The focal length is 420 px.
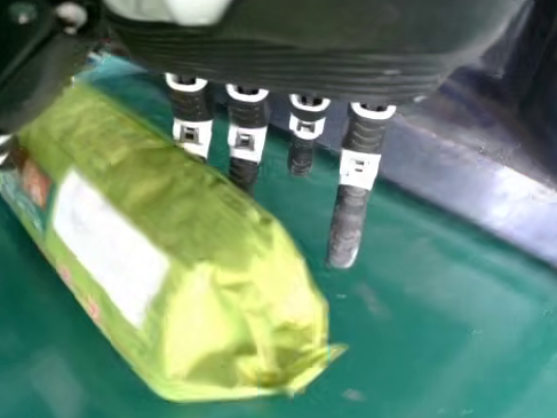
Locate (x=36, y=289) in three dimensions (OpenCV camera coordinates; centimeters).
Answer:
(-7.9, 2.7, 12.2)

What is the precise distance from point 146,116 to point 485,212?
211mm

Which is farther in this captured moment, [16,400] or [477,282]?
[477,282]

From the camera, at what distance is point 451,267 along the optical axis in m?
0.199

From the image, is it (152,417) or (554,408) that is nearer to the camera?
(152,417)

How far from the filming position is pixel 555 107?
0.942 ft

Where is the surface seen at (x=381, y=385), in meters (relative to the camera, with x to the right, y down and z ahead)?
(0.034, 0.060, 0.132)

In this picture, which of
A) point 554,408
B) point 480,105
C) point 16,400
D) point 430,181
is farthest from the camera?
point 480,105

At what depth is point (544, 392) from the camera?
143 mm

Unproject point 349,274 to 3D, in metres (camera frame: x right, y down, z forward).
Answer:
(0.030, 0.028, 0.176)

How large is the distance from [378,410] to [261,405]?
38mm

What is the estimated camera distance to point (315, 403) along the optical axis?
12.1 centimetres

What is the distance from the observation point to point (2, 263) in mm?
125

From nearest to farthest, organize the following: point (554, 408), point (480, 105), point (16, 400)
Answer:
point (16, 400) < point (554, 408) < point (480, 105)

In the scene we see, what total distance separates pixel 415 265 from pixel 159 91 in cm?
20.2

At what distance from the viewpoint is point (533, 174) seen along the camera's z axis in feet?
0.714

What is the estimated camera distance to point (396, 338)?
0.152 meters

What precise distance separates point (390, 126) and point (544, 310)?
133mm

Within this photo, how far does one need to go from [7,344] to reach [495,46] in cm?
52.4

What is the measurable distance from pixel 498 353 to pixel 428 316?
35 millimetres

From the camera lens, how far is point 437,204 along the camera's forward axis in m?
0.235

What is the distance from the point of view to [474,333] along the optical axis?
0.536 feet
